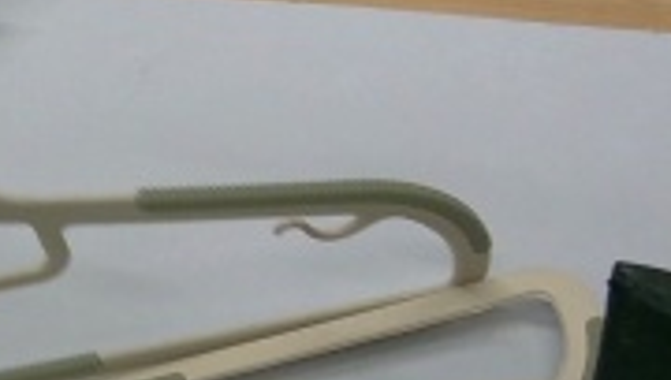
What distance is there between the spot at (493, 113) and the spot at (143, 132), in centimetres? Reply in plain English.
The estimated distance from the spot at (143, 132) to the spot at (493, 113) is 16.8 centimetres.

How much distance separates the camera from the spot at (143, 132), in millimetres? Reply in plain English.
The spot at (143, 132) lies at roughly 405 millimetres from the camera.

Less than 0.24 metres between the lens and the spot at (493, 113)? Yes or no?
no

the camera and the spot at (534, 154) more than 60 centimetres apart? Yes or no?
no

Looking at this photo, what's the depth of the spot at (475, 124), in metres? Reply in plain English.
In camera coordinates, the spot at (475, 124) has a depth of 0.380 metres.

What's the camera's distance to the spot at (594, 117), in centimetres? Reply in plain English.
Along the camera's viewing axis, the spot at (594, 117) is 37.6 centimetres out.

